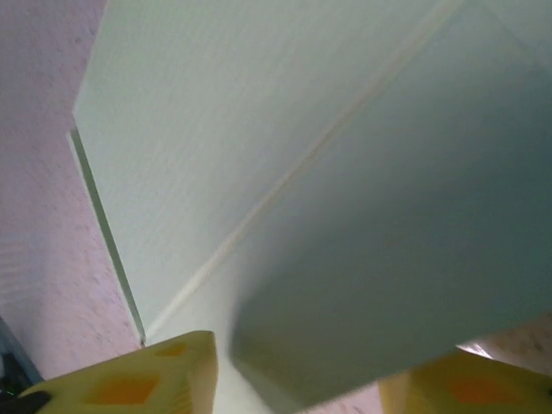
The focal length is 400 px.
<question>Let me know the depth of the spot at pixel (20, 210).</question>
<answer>16.6 inches</answer>
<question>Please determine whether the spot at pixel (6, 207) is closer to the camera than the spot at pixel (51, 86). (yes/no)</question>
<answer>no</answer>
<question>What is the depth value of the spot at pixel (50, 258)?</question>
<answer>14.1 inches</answer>
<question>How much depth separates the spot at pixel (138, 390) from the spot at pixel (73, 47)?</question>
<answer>7.7 inches</answer>
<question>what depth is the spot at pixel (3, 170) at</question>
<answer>18.2 inches</answer>
